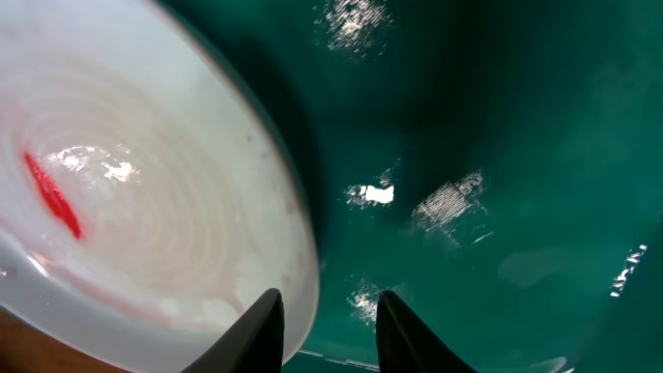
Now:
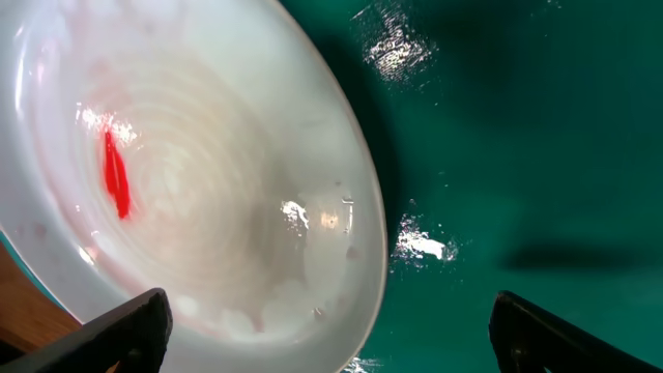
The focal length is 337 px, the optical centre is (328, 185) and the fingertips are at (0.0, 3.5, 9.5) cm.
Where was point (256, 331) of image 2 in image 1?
[238, 312]
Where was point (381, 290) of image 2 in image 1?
[313, 244]
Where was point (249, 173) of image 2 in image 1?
[170, 160]
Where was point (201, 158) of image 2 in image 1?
[122, 158]
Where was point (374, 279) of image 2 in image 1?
[309, 232]
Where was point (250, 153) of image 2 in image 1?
[166, 142]
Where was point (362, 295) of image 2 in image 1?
[310, 250]
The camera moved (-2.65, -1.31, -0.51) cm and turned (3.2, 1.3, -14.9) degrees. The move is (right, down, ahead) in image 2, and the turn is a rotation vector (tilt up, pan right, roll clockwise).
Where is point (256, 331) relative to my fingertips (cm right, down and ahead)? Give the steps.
Same point in image 1: (238, 312)
Lens distortion: small
With the camera's turn undone = (238, 312) rotated by (-3.2, -1.3, 14.9) degrees = (195, 305)
Shift in x = 195 - 256 = -61 px
Pixels from centre = 195 - 328 = -133 px
Depth = (focal length * move right - pixels from centre * move ahead) / shift = (337 * (-2.65) - (-133) * (-0.51)) / (-61) = (-893.05 - 67.83) / (-61) = -960.88 / (-61) = 15.8 cm
Right of the camera = (x - centre x) * depth / focal length = (256 - 328) * 15.8 / 337 = -3.4 cm
Down from the camera = (y - centre y) * depth / focal length = (331 - 185) * 15.8 / 337 = 6.8 cm
Offset = (right, down, depth) - fingertips = (-3.4, 6.8, 15.8) - (0.0, 3.5, 9.5) = (-3.4, 3.3, 6.3) cm
If I closed now, would that point be between the fingertips? no
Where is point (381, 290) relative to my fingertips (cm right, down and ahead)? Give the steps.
Same point in image 1: (313, 244)
Lens distortion: small
With the camera's turn undone = (313, 244) rotated by (-3.2, -1.3, 14.9) degrees = (288, 257)
Shift in x = 288 - 381 = -93 px
Pixels from centre = 288 - 328 = -40 px
Depth = (focal length * move right - pixels from centre * move ahead) / shift = (337 * (-2.65) - (-40) * (-0.51)) / (-93) = (-893.05 - 20.4) / (-93) = -913.45 / (-93) = 9.8 cm
Right of the camera = (x - centre x) * depth / focal length = (381 - 328) * 9.8 / 337 = 1.5 cm
Down from the camera = (y - centre y) * depth / focal length = (290 - 185) * 9.8 / 337 = 3.1 cm
Offset = (right, down, depth) - fingertips = (1.5, 3.1, 9.8) - (0.0, 3.5, 9.5) = (1.5, -0.4, 0.3) cm
If I closed now, would that point be between the fingertips? yes
